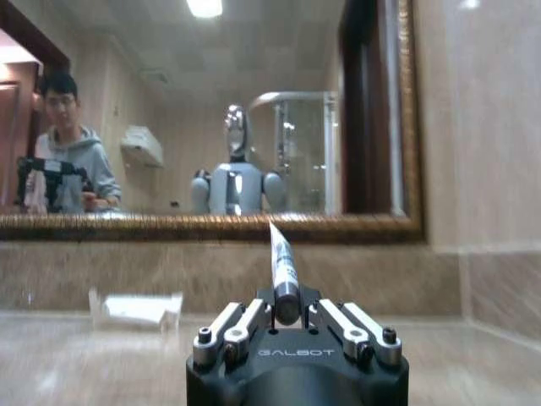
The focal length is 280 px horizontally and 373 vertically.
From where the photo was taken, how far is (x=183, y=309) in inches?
25.03

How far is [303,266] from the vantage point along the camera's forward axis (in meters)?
0.643

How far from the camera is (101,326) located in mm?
528

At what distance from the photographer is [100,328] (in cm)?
51.1

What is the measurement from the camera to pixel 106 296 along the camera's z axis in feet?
2.133

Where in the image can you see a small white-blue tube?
(282, 258)
